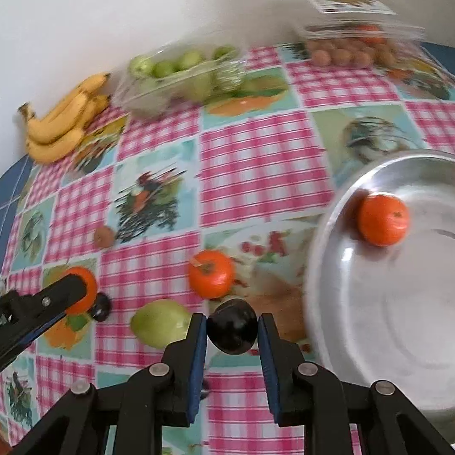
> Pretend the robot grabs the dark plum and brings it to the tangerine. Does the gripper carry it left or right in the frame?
right
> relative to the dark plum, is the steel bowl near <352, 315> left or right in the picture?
right
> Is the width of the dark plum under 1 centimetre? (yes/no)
no
